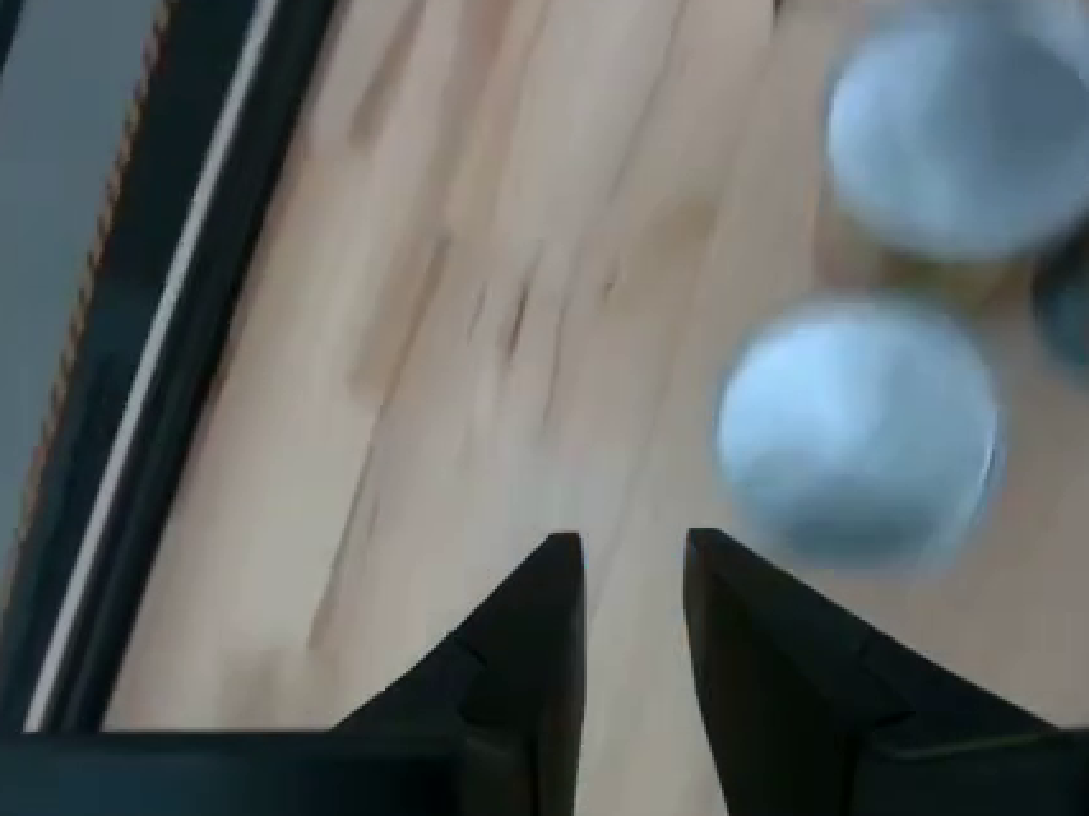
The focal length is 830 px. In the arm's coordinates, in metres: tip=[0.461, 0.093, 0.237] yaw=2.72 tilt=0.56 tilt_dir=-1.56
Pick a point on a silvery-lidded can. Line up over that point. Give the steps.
Silvery-lidded can: at (975, 98)
Going straight down, the gripper lands at: (735, 556)
Offset right in the image ≈ 0.070 m
Offset up in the image ≈ 0.110 m
Image right, in the arm's axes = (cos(yaw), sin(yaw)) = (cos(2.72), sin(2.72)) = (-0.912, 0.409)
Image up, in the arm's axes = (-sin(yaw), cos(yaw)) = (-0.409, -0.912)
Move = offset right × image right + offset up × image up = 0.070 × (-0.912, 0.409) + 0.110 × (-0.409, -0.912) = (-0.109, -0.072) m
New position = tip + move = (0.461, 0.093) + (-0.109, -0.072) = (0.352, 0.021) m
Distance to move = √((-0.109)² + (-0.072)²) = 0.131 m
Lined up to begin with (within 0.02 m)? 0.131 ≥ 0.02, so no
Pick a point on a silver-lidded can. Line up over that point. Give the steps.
Silver-lidded can: at (858, 432)
Going straight down, the gripper lands at: (735, 556)
Offset right in the image ≈ 0.038 m
Offset up in the image ≈ 0.030 m
Image right, in the arm's axes = (cos(yaw), sin(yaw)) = (cos(2.72), sin(2.72)) = (-0.912, 0.409)
Image up, in the arm's axes = (-sin(yaw), cos(yaw)) = (-0.409, -0.912)
Move = offset right × image right + offset up × image up = 0.038 × (-0.912, 0.409) + 0.030 × (-0.409, -0.912) = (-0.047, -0.012) m
New position = tip + move = (0.461, 0.093) + (-0.047, -0.012) = (0.414, 0.081) m
Distance to move = √((-0.047)² + (-0.012)²) = 0.049 m
Lined up to begin with (within 0.02 m)? 0.049 ≥ 0.02, so no
